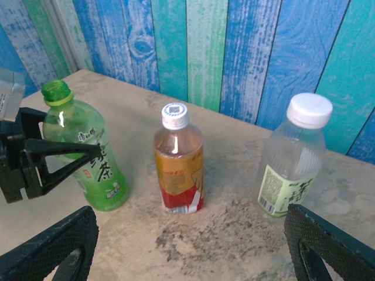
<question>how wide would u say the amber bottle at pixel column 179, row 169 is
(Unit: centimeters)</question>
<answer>6.0 centimeters</answer>
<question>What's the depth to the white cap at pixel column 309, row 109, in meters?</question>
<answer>0.221 meters</answer>
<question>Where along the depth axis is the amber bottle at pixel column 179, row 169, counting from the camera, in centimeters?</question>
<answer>28.5 centimeters</answer>
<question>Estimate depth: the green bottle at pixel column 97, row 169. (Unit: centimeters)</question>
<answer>31.1 centimeters</answer>
